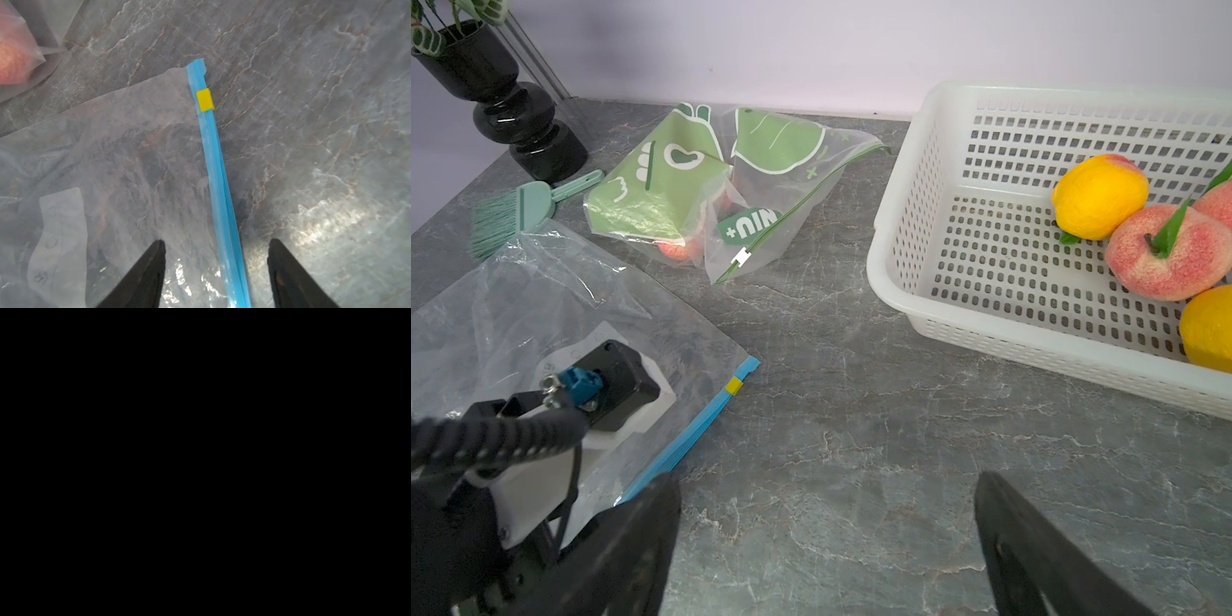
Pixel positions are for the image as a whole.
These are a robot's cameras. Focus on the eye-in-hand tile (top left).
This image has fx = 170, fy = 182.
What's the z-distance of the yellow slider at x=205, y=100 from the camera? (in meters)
Its depth is about 0.125 m.

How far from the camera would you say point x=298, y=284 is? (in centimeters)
6.6 cm, roughly.

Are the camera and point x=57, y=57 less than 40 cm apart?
Yes.

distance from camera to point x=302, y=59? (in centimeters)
That's 11.2 cm.

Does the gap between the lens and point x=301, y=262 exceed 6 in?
No.

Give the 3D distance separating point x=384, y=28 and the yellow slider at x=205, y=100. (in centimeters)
Straight line: 11.8 cm.

